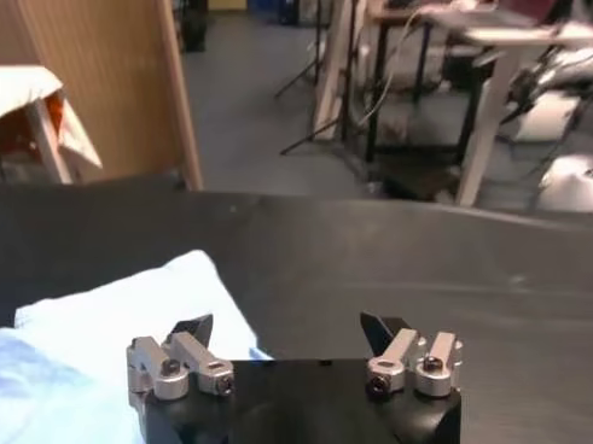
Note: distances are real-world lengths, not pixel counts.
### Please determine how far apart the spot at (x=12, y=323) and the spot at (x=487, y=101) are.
about 152.2 cm

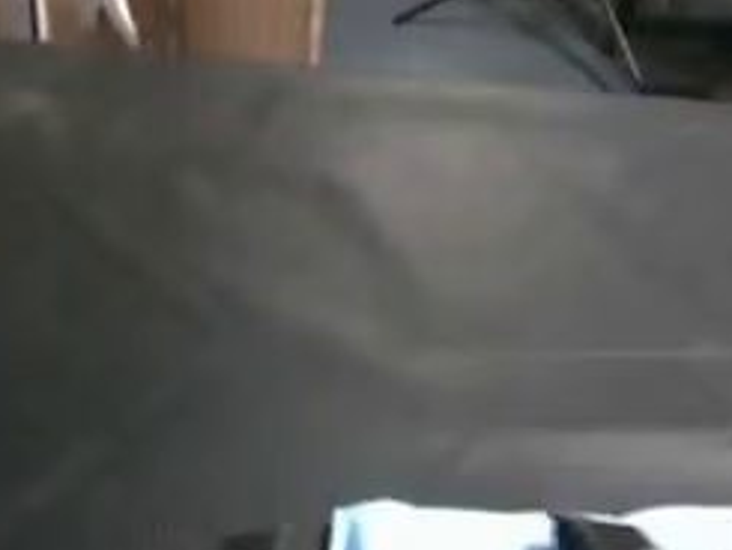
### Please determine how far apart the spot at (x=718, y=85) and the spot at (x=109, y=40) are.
about 153.8 cm

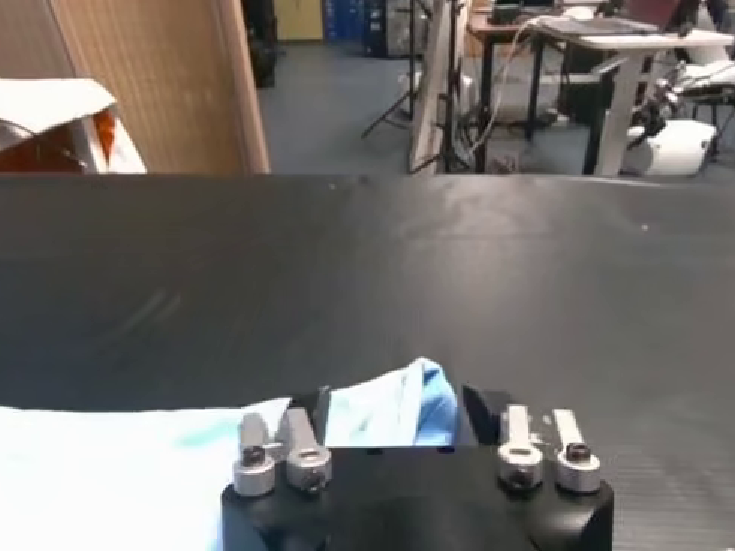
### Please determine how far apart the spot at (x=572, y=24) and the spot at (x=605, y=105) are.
about 65.2 cm

